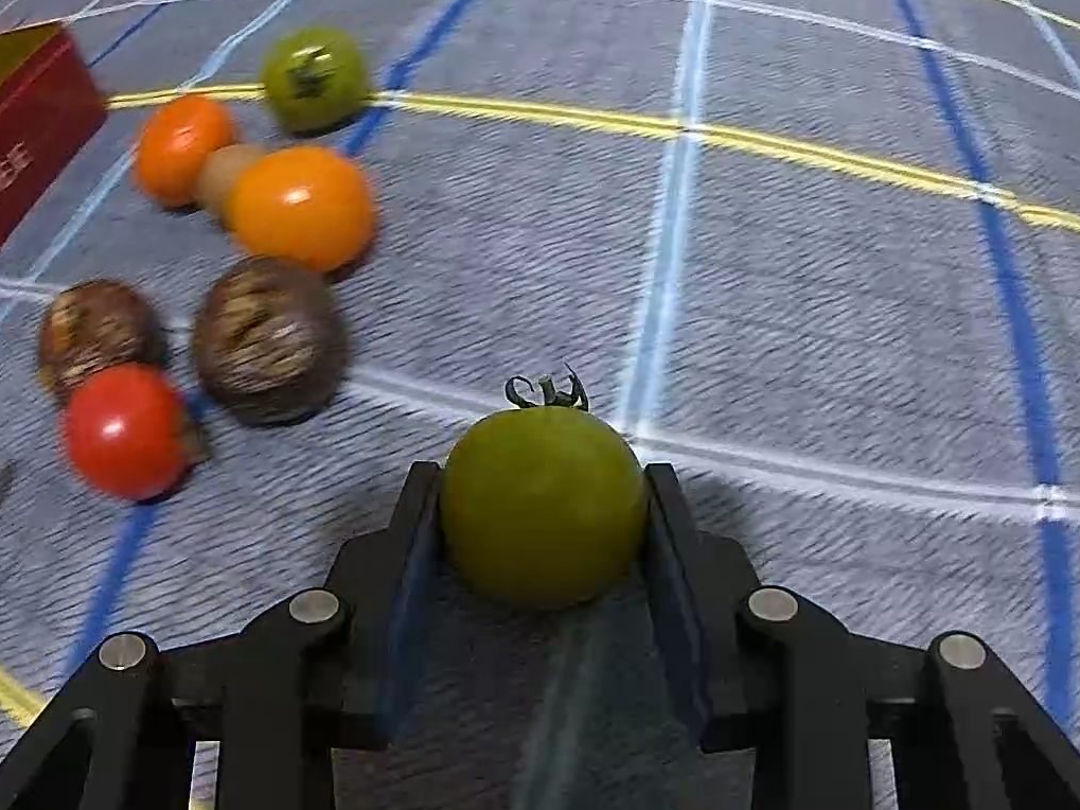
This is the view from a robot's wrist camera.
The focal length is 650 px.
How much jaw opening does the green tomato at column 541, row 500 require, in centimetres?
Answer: 3.3 centimetres or so.
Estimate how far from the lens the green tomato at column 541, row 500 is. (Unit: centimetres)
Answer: 9.5 centimetres.
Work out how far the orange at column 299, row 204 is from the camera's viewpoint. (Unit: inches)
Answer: It's roughly 5.9 inches from the lens.
